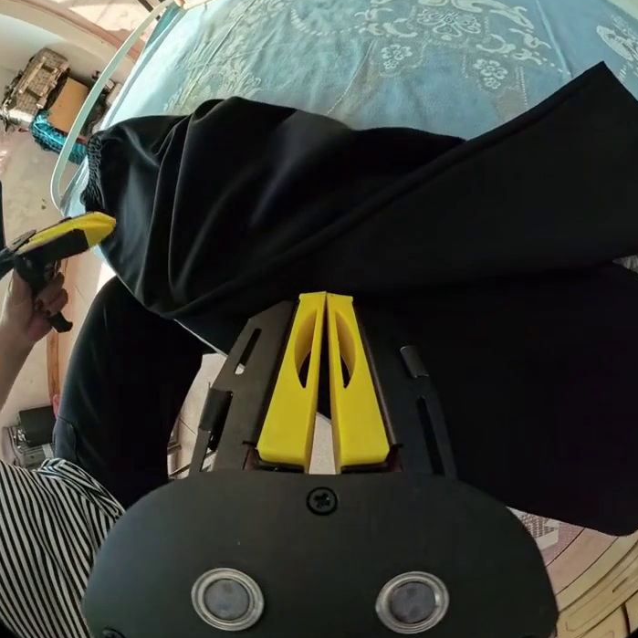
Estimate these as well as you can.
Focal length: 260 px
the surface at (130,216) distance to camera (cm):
35.5
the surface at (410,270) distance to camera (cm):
20.4
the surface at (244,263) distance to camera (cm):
27.0
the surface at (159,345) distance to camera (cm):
43.3
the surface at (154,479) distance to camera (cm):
34.9
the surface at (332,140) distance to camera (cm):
20.0
